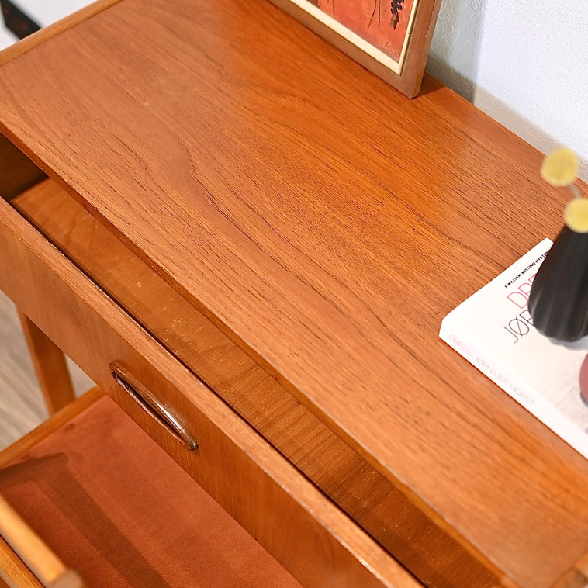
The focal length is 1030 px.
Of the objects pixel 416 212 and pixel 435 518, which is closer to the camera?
pixel 435 518

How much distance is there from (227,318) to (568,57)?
43 centimetres

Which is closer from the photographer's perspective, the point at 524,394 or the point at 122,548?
the point at 524,394

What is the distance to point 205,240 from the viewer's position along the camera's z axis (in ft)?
3.23

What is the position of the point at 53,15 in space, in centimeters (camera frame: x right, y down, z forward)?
(-43, -50, 187)

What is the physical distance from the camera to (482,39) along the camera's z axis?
43.0 inches

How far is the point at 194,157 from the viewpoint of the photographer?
3.44 ft

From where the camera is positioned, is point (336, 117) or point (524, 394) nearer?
point (524, 394)

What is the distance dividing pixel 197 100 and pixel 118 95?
85 millimetres

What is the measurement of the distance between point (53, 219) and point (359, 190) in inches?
14.0

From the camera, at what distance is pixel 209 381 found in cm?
99

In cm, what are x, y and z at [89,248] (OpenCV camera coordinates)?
(-22, -5, 111)

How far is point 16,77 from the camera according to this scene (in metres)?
1.12

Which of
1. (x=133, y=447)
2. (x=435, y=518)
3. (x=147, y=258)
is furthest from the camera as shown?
(x=133, y=447)

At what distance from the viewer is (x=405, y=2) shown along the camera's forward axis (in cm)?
104

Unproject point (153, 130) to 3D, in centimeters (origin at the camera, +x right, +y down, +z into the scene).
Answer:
(-14, -17, 107)

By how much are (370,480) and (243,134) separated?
0.38m

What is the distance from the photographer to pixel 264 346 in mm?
911

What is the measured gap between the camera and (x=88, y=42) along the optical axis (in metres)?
1.16

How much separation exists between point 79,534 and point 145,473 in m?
0.10

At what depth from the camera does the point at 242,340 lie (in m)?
0.92

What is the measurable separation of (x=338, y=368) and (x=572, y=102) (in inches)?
15.0

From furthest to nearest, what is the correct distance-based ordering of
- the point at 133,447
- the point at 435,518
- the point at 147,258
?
1. the point at 133,447
2. the point at 147,258
3. the point at 435,518
